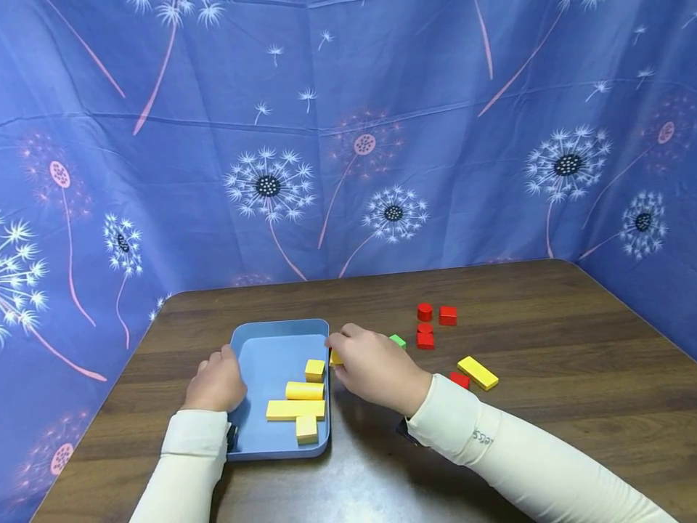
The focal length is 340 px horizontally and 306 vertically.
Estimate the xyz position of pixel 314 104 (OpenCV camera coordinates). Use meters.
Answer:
(-0.060, -0.305, 0.589)

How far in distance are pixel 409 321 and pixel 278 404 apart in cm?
31.5

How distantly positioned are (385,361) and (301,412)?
7.53 inches

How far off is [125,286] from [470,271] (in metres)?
0.772

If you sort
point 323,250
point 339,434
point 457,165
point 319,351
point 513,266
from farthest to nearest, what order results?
point 513,266
point 323,250
point 457,165
point 319,351
point 339,434

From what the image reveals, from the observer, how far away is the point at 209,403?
445 millimetres

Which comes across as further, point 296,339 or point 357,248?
point 357,248

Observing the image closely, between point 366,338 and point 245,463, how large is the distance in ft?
0.901

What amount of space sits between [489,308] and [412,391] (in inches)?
16.54

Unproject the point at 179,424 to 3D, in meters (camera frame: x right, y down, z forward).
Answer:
(-0.216, 0.231, 0.420)

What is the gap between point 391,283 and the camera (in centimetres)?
83.8

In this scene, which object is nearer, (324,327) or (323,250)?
(324,327)

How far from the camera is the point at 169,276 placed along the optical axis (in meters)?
0.804

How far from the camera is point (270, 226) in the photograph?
738mm

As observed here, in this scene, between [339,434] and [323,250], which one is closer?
[339,434]

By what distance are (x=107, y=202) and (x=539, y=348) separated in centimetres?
85.1

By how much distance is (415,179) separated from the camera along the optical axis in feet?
2.340

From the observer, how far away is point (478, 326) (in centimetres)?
68.1

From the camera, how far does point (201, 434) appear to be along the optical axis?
0.405m

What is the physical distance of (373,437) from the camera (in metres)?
0.503

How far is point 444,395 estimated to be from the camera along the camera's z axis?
0.377 metres

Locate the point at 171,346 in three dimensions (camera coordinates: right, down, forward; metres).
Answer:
(-0.364, 0.194, 0.674)

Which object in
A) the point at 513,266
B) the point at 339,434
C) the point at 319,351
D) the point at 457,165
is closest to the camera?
the point at 339,434
